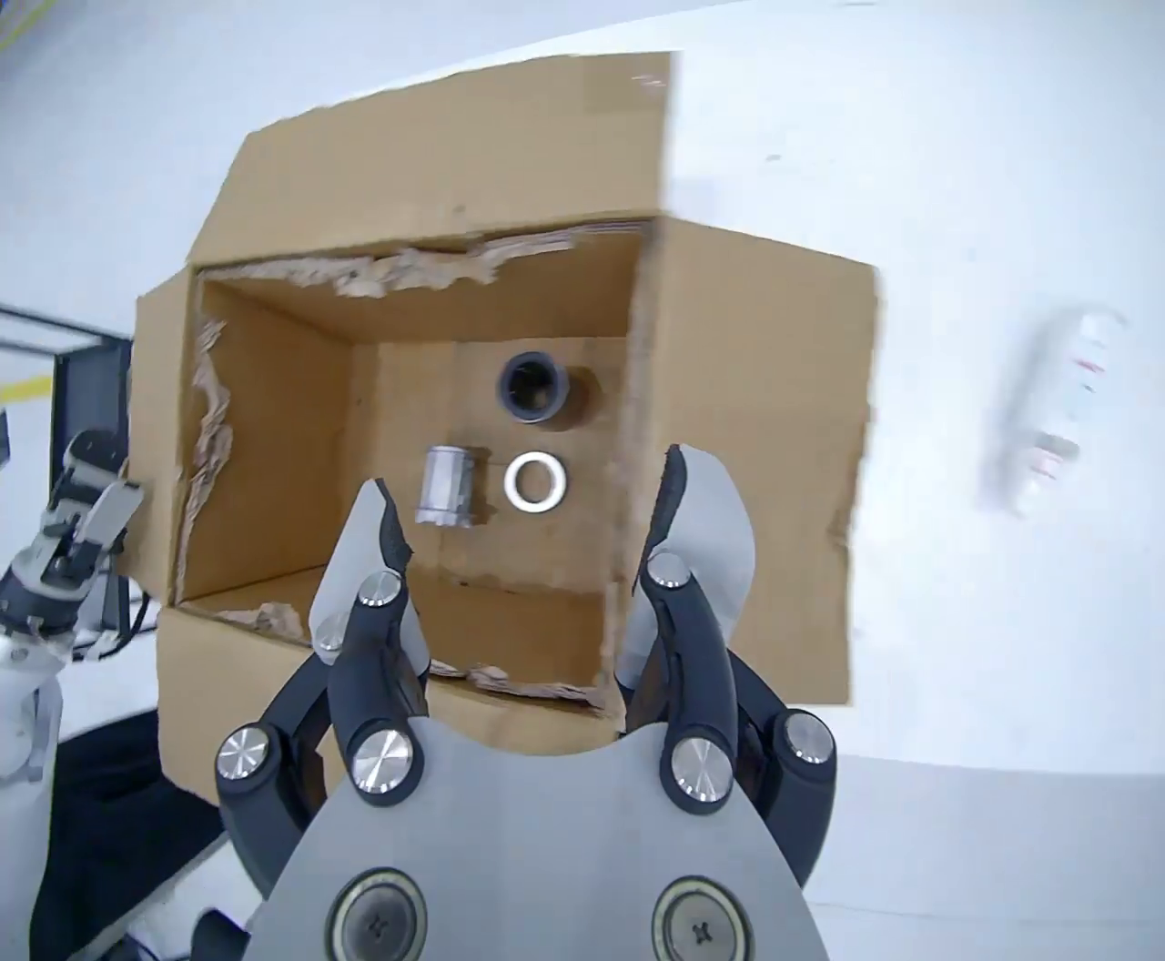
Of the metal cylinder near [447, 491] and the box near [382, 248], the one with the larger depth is the metal cylinder.
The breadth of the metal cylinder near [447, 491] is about 3.9cm.
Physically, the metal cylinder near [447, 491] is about 6.5cm in length.
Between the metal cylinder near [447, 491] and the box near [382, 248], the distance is 18.4cm.
